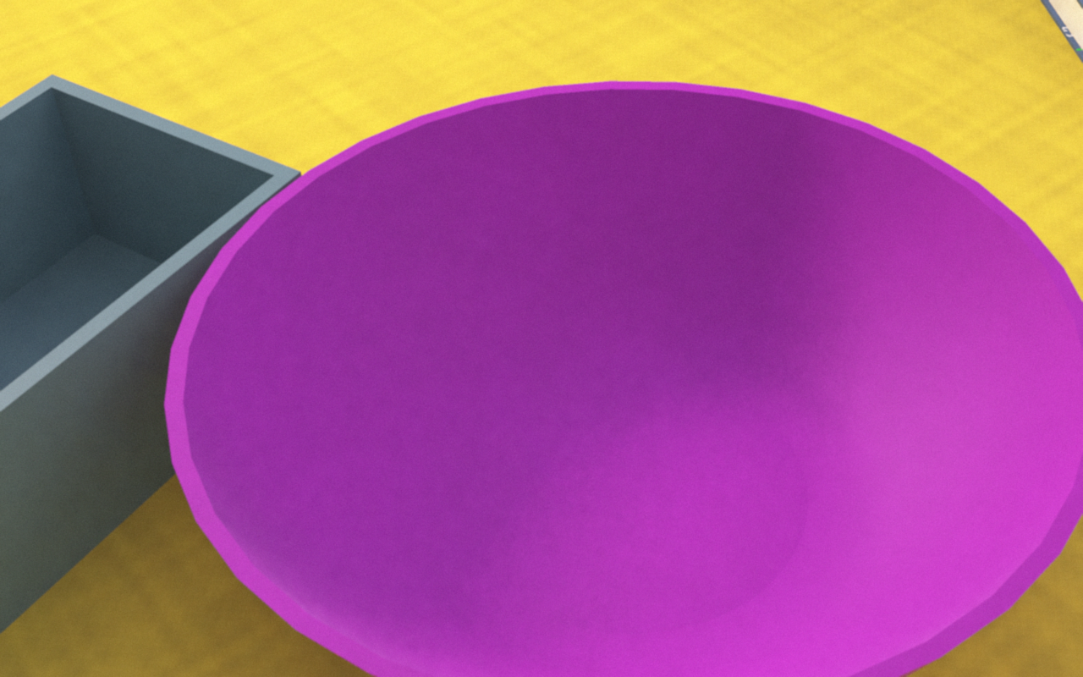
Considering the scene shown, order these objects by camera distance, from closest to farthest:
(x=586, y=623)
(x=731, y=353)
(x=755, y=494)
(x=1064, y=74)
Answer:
(x=586, y=623)
(x=755, y=494)
(x=731, y=353)
(x=1064, y=74)

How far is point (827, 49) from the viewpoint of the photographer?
39.8cm

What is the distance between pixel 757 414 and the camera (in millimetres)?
296

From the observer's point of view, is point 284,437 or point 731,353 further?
point 731,353

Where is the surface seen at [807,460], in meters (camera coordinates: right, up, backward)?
(0.050, -0.023, -0.286)

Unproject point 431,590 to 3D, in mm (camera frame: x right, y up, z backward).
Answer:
(-19, -44, -266)

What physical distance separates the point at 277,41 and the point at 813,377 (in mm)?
189

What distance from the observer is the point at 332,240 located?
0.968 ft

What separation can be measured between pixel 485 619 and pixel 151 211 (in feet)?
0.41

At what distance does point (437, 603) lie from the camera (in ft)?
0.86

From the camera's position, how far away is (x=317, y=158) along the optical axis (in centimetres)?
37.0

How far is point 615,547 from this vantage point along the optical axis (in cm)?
27.2

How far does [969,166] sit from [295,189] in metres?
0.16

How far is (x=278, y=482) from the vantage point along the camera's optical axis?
0.26 m

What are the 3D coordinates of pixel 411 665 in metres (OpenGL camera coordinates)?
(-0.020, -0.049, -0.231)

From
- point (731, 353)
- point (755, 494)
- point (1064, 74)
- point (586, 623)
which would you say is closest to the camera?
point (586, 623)

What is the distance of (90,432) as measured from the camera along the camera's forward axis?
0.27 metres

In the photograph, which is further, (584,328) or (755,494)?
(584,328)

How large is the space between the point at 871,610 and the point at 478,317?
0.10 meters

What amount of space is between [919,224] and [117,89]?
0.703 feet

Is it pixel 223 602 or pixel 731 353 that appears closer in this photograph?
pixel 223 602

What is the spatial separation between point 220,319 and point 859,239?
124 millimetres

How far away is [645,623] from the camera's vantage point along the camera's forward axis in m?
0.26
